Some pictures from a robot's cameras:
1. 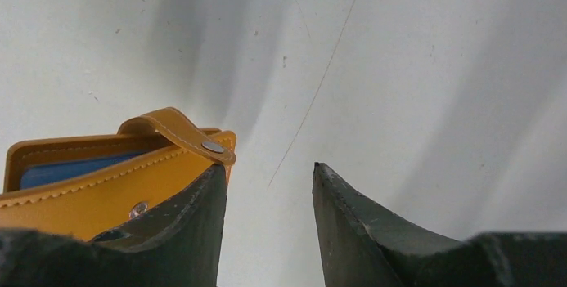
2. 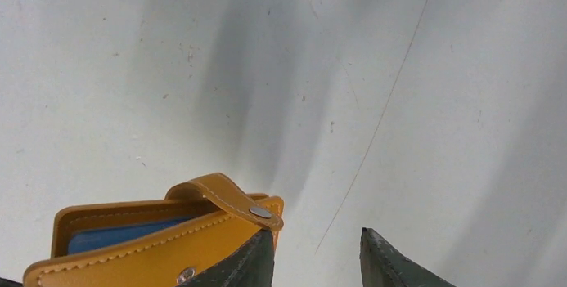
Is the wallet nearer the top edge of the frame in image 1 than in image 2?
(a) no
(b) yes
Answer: b
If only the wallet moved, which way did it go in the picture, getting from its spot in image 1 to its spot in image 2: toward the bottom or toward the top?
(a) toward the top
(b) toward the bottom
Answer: b
